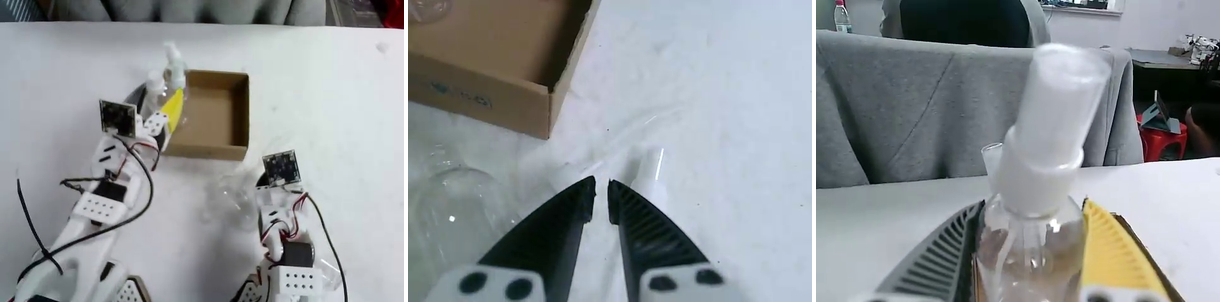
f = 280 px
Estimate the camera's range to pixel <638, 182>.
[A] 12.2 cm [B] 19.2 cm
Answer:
[B]
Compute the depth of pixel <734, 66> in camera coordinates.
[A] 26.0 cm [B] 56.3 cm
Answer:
[A]
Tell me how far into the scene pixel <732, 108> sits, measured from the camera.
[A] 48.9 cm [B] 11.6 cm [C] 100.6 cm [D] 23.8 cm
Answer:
[D]
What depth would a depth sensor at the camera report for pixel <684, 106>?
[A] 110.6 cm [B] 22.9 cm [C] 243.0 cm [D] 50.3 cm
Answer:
[B]
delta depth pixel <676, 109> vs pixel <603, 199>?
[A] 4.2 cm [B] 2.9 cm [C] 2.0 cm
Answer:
[A]
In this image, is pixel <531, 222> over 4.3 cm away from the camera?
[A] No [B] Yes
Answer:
[B]
